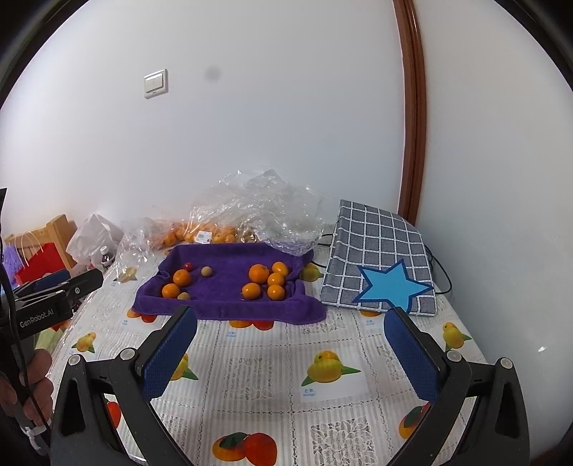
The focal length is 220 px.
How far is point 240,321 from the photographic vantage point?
0.38 meters

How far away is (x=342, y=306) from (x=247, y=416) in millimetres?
254

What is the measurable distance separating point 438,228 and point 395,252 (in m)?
0.20

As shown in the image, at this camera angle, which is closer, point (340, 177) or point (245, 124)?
point (245, 124)

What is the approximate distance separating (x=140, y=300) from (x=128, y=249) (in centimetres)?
22.9

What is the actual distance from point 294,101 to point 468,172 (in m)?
0.51

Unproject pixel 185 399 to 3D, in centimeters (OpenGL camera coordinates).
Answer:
(-15.5, -22.9, -23.8)

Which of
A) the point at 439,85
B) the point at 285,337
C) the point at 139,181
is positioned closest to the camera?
the point at 285,337

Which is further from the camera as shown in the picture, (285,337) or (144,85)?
(144,85)

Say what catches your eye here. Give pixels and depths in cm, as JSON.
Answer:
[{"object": "blue star", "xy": [392, 286], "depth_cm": 40.9}, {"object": "purple towel", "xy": [229, 276], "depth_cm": 48.9}, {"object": "small red fruit", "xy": [188, 265], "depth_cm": 49.7}]

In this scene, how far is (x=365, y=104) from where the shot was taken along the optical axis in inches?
21.46

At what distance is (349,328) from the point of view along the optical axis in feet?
1.17

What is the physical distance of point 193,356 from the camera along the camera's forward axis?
310 millimetres

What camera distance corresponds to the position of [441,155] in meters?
0.48

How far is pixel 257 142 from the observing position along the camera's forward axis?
0.60 meters

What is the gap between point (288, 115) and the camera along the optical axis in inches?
22.16

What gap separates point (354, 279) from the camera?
44.3 cm

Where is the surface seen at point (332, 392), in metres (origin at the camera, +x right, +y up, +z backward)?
(0.060, -0.209, -0.257)
